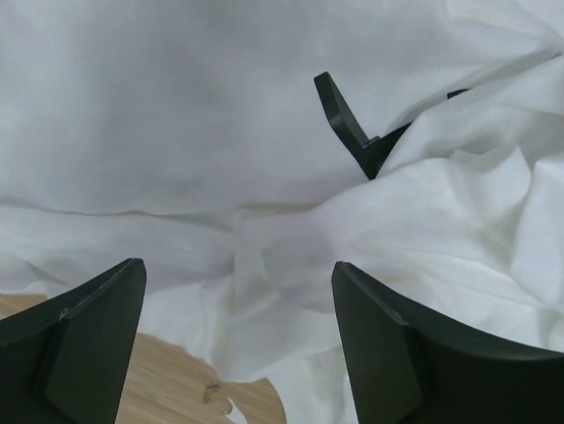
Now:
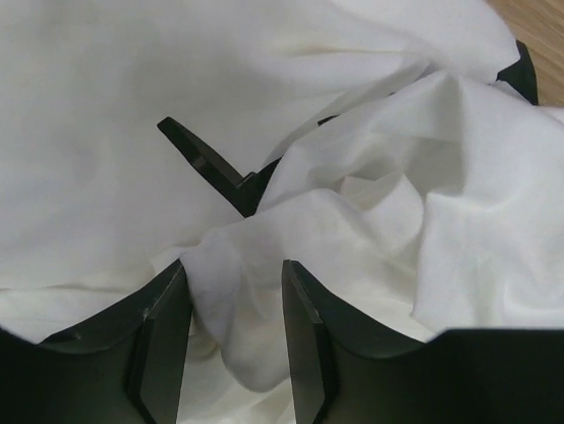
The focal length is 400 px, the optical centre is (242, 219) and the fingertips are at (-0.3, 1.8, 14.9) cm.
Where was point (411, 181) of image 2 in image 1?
[523, 152]
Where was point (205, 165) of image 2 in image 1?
[339, 124]
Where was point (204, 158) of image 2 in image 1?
[340, 117]
